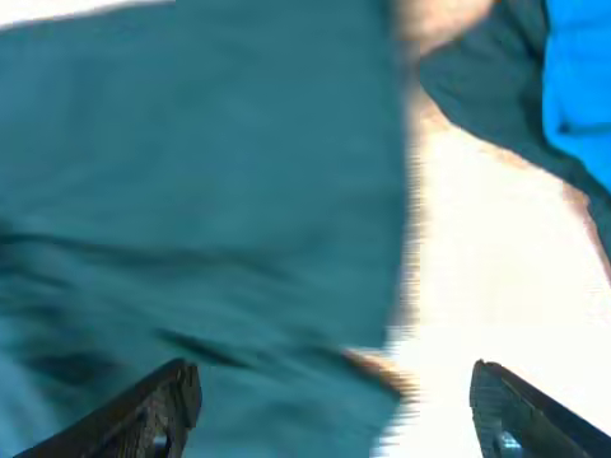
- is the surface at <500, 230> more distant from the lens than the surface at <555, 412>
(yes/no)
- Yes
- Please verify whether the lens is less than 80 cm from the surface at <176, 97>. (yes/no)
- Yes
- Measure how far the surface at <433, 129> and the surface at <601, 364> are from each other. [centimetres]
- 19.7 cm
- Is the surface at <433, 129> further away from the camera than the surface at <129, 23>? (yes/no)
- No
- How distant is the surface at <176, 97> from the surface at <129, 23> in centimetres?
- 7.4 cm
